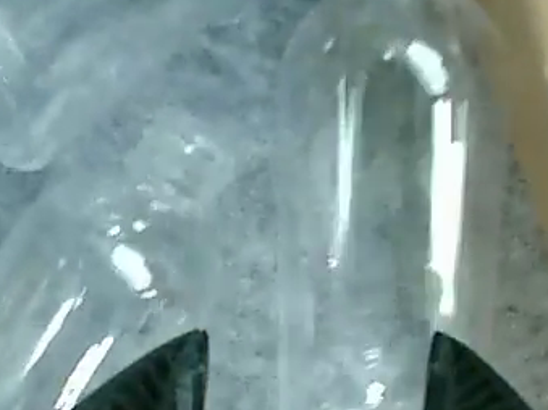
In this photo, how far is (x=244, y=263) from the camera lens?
0.16 m

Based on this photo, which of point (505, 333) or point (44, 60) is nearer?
point (44, 60)

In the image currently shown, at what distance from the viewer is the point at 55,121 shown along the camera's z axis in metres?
0.15

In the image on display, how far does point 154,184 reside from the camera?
153 millimetres

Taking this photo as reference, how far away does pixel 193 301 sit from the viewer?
0.16 metres

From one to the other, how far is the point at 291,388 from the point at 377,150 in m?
0.06

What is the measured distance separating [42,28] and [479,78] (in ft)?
0.29

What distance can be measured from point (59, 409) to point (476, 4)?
0.12 metres

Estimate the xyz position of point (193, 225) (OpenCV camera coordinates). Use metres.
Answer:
(-0.017, 0.004, 0.156)

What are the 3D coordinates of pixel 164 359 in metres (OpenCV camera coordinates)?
(-0.018, 0.025, 0.119)

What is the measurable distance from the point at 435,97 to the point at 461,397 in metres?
0.07

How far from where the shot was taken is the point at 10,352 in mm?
162

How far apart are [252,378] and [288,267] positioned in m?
0.03

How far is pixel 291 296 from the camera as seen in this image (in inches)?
6.36

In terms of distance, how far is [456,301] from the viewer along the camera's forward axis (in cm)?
16.4

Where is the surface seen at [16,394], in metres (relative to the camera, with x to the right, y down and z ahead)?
(-0.058, 0.043, 0.164)

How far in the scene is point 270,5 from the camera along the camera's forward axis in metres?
0.14

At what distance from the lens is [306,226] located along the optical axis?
0.517ft
